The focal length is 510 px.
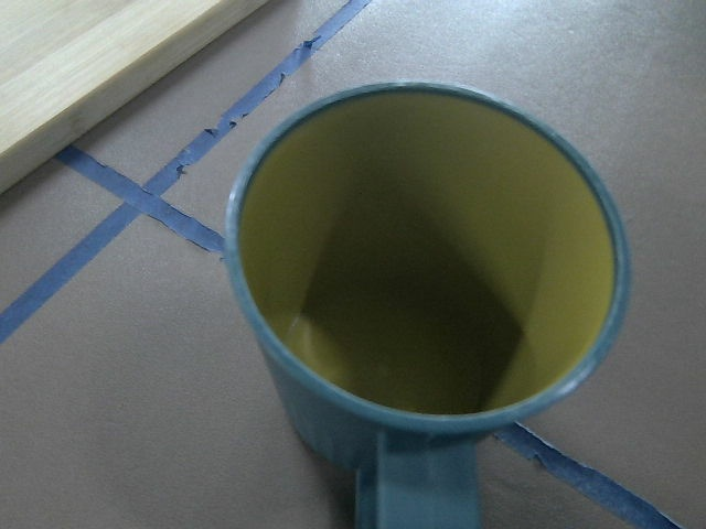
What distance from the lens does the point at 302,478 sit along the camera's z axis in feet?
0.551

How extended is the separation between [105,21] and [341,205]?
0.188m

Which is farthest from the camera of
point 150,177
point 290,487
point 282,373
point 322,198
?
point 150,177

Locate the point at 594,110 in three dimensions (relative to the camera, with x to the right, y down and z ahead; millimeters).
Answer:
(124, -81, 265)

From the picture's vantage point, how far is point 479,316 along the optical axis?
7.09 inches

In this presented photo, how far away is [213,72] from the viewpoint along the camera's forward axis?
263 mm

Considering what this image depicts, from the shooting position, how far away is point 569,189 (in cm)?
12.0

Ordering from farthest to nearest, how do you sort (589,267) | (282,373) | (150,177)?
1. (150,177)
2. (589,267)
3. (282,373)

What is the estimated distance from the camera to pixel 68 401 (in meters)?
0.176

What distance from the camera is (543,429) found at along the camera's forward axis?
0.180 metres

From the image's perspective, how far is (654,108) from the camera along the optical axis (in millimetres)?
268

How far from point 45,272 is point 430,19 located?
9.41 inches

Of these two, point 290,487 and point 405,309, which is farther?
point 405,309

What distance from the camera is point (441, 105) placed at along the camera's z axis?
127 millimetres

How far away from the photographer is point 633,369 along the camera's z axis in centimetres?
19.4

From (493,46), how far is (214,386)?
0.764 ft

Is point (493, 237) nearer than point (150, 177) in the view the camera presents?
Yes

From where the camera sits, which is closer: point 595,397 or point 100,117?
point 595,397

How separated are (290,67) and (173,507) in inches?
8.29

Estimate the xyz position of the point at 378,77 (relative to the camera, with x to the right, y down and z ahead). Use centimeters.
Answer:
(1.3, -9.9, 26.8)

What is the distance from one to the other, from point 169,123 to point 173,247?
7.0 cm

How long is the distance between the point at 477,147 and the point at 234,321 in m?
0.111

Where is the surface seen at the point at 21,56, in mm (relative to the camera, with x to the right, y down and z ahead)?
(-155, -99, 238)
